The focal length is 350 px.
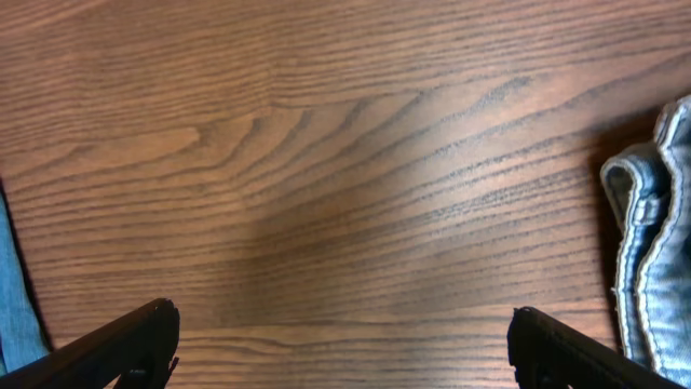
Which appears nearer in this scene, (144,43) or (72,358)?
(72,358)

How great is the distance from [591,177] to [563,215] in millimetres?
23

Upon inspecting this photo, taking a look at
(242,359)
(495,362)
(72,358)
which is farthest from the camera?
(242,359)

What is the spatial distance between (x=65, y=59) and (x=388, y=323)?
257mm

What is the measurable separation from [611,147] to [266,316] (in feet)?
0.677

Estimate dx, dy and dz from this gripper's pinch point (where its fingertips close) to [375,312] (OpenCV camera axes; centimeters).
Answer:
(1.7, 3.2, 10.0)

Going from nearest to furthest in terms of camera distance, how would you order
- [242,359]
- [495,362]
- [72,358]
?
[72,358], [495,362], [242,359]

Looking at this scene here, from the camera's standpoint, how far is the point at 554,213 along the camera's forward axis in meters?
0.180

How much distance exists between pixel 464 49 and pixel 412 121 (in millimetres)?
46

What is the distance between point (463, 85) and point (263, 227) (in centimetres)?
13.5

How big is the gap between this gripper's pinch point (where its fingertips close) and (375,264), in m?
0.101

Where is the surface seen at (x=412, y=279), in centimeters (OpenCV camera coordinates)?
(3.6, 4.6, 19.2)

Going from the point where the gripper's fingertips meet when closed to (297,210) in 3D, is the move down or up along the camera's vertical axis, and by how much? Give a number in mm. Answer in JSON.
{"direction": "up", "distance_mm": 25}

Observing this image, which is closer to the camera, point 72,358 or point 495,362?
point 72,358

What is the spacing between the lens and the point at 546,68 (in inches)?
7.02

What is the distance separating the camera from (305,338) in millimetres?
202

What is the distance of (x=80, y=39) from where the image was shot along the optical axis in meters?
0.219

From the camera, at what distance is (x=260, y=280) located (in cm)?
20.5

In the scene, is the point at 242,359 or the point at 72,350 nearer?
the point at 72,350

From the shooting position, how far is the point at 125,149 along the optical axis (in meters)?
0.216

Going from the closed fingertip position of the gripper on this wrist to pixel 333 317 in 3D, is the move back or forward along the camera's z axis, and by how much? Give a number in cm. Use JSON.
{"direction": "forward", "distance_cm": 10.4}

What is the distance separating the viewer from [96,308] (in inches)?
8.77

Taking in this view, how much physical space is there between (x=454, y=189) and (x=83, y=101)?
0.233 m

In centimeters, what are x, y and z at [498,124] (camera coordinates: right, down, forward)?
(7.9, -3.7, 18.3)

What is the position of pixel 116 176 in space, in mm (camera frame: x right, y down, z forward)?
(-144, -12, 218)

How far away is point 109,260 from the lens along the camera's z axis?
8.67 inches

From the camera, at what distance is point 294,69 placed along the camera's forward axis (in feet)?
0.651
